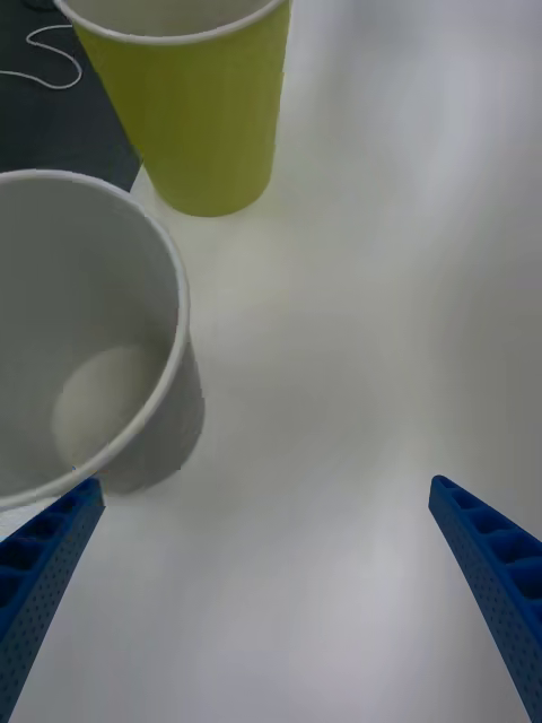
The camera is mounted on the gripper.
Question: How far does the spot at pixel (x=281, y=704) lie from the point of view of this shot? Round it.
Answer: About 37 centimetres.

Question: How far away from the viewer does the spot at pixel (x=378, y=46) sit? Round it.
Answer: About 65 centimetres.

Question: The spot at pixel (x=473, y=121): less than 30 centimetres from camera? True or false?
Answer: False.

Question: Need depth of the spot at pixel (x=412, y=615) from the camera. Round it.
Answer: About 39 centimetres.

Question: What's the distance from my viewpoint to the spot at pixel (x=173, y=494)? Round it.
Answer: About 43 centimetres.

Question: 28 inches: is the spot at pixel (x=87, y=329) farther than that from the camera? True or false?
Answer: False.

